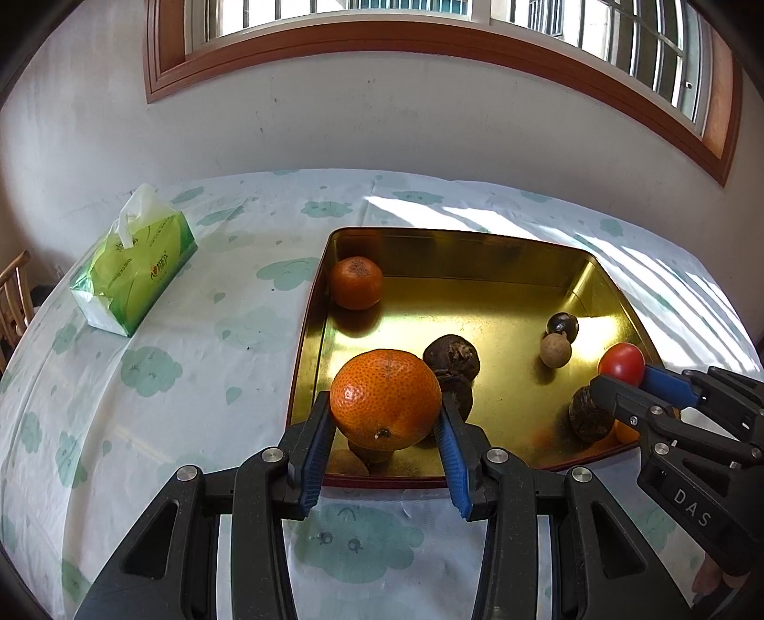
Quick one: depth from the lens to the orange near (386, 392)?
96 millimetres
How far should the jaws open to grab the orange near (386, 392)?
40 millimetres
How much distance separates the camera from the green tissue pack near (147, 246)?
208 millimetres
